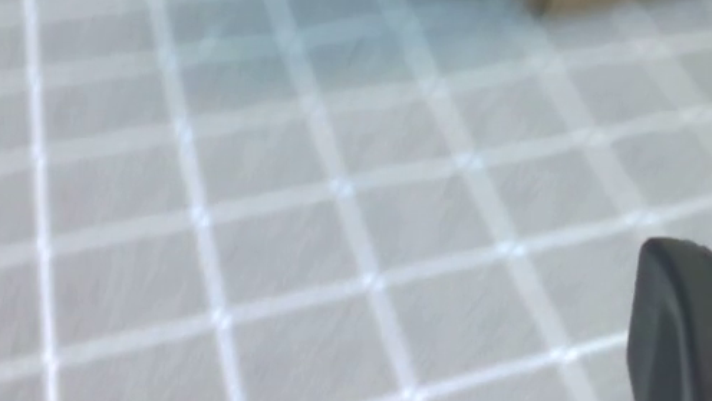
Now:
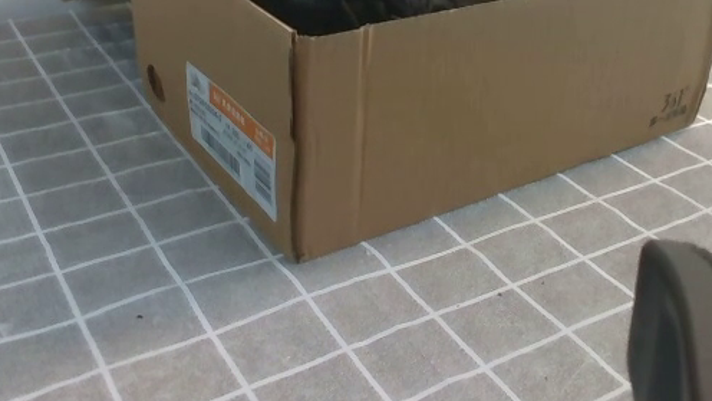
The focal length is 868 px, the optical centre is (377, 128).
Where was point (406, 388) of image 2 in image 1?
[660, 202]
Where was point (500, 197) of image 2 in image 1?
out of view
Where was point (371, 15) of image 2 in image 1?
out of view
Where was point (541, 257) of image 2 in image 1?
out of view
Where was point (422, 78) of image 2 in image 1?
out of view
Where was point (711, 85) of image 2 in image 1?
out of view
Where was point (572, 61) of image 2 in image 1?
out of view
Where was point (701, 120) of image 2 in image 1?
out of view
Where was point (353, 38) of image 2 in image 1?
out of view
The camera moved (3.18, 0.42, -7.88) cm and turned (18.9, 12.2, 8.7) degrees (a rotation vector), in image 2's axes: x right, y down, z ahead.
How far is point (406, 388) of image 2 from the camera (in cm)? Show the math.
In image 1: (660, 202)
Lens distortion: small
Corrected for the turn = (660, 202) rotated by (-18.9, -12.2, -8.7) degrees = (509, 466)
Shift in x = 509 - 406 = 103 px
Pixels from centre = 509 - 377 = 132 px
Depth = (focal length · move right - pixels from centre · move ahead) / shift = (868 · 3.18 - 132 · (-7.88)) / 103 = (2760.24 - (-1040.16)) / 103 = 3800.4 / 103 = 36.9 cm
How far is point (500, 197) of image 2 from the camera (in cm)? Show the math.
In image 1: out of view, so can't triangulate
Depth ≈ 51.7 cm
